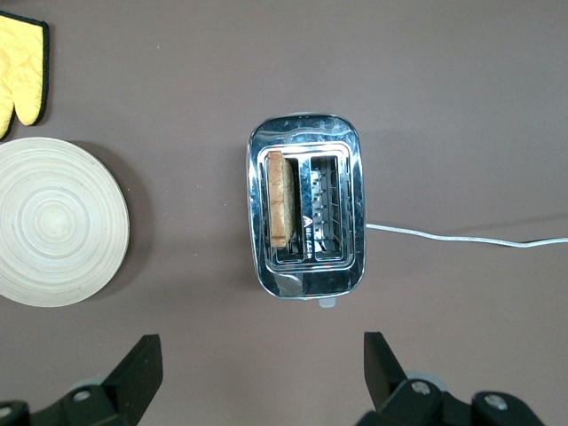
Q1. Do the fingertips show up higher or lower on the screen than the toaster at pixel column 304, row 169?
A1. lower

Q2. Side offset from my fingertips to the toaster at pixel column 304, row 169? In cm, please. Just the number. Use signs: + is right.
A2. 3.8

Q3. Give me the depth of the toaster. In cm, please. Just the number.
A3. 45.1

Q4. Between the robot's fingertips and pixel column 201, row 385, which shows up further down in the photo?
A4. pixel column 201, row 385

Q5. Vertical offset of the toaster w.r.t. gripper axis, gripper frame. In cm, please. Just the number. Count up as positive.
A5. 8.5

